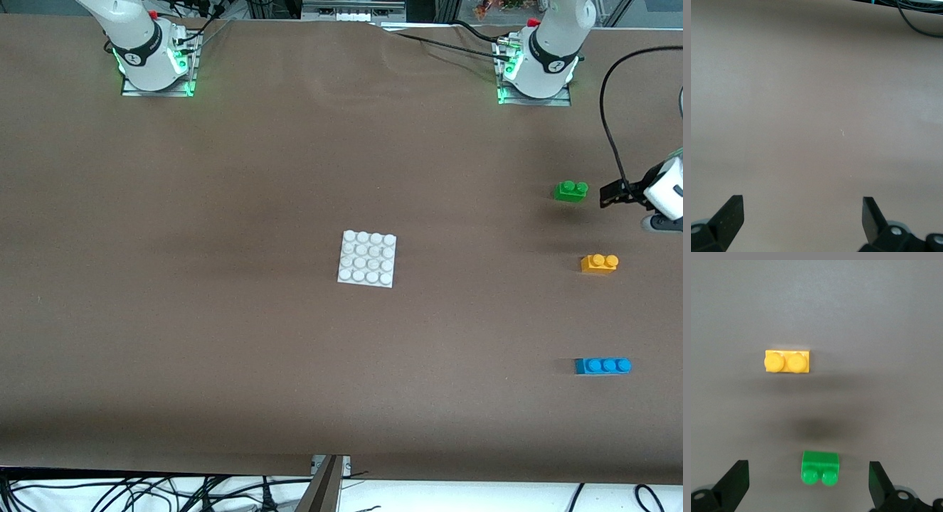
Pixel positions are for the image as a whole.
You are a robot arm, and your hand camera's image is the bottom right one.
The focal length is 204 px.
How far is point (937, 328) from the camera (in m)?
0.321
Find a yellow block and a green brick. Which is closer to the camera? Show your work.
Yellow block: at (787, 361), depth ≈ 28.9 cm
Green brick: at (819, 468), depth ≈ 33.4 cm
Comparison: 28.9 < 33.4
Answer: yellow block
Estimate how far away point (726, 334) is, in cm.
31.6
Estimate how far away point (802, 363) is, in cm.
28.5
